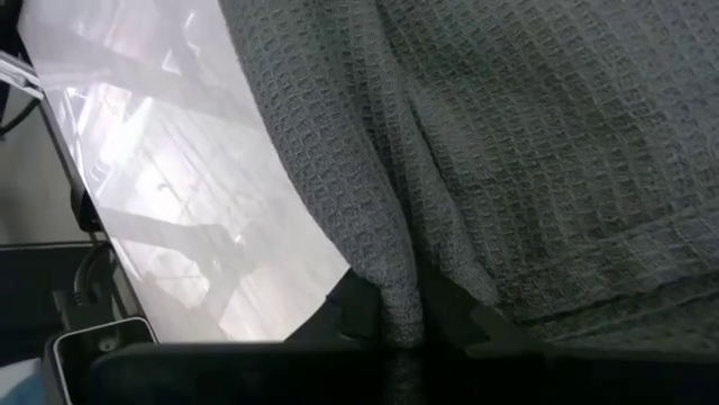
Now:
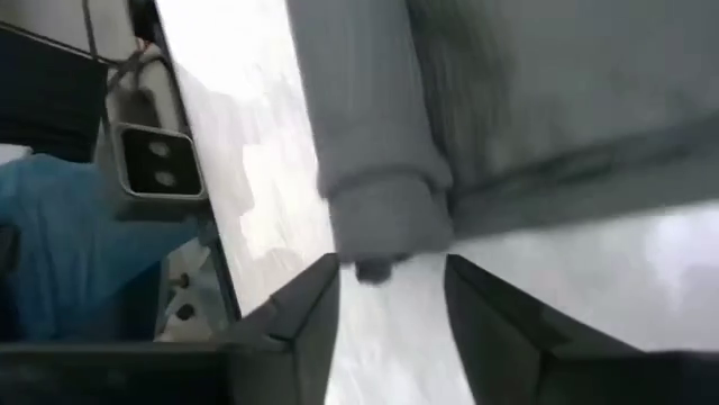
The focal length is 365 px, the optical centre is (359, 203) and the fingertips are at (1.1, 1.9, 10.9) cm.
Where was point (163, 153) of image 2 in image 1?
[112, 347]
